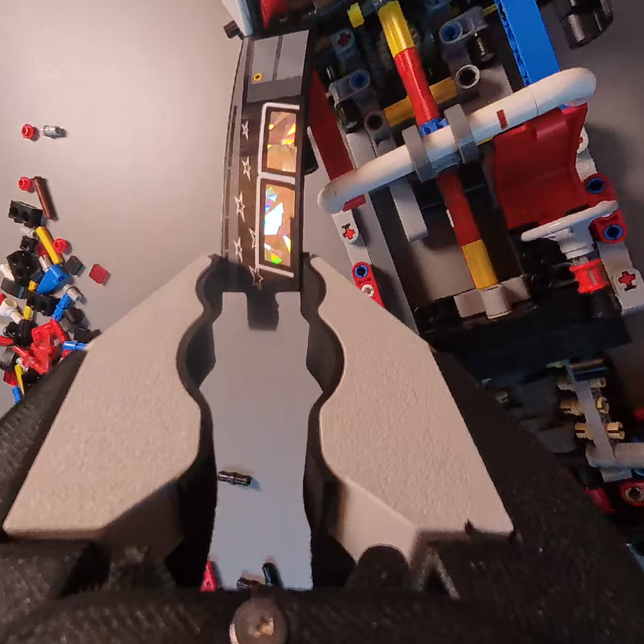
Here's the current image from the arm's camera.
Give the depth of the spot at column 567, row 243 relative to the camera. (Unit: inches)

5.6 inches.

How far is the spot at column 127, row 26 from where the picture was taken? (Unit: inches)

8.6 inches.

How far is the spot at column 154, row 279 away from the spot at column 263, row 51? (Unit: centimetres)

13.0 centimetres.

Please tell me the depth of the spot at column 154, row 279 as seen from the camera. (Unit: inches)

9.2 inches.

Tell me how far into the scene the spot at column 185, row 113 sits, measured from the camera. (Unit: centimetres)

21.8 centimetres.

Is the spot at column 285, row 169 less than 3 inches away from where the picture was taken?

No.

